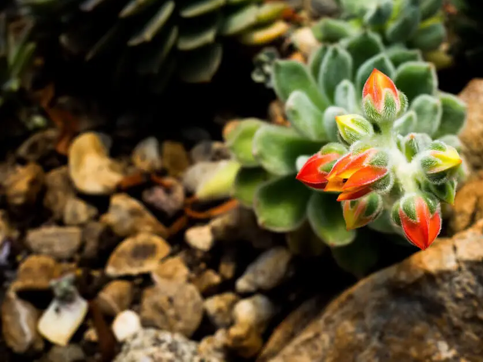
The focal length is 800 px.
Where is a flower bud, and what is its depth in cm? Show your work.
Pixel: (418, 218)
Edges: (408, 194), (430, 244)
Size in the image = √((430 − 408)² + (244 − 194)²) = 55 px
True size ≈ 1.6 cm
Distance = focal length × true size ÷ size in the image = 800 × 1.6 ÷ 55 = 23.3 cm
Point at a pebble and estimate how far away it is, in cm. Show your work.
Pixel: (131, 217)
Edges: (108, 208), (167, 232)
Size in the image = √((167 − 108)² + (232 − 208)²) = 64 px
True size ≈ 2.9 cm
Distance = focal length × true size ÷ size in the image = 800 × 2.9 ÷ 64 = 36.2 cm
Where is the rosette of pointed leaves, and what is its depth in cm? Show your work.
Pixel: (323, 140)
Edges: (260, 225), (409, 50)
Size in the image = √((409 − 260)² + (225 − 50)²) = 230 px
True size ≈ 8.8 cm
Distance = focal length × true size ÷ size in the image = 800 × 8.8 ÷ 230 = 30.6 cm
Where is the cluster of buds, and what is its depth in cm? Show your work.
Pixel: (386, 166)
Edges: (341, 116), (438, 232)
Size in the image = √((438 − 341)² + (232 − 116)²) = 151 px
True size ≈ 4.6 cm
Distance = focal length × true size ÷ size in the image = 800 × 4.6 ÷ 151 = 24.4 cm
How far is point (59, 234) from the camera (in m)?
0.359
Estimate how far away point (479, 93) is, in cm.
33.1
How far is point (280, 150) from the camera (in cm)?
30.7
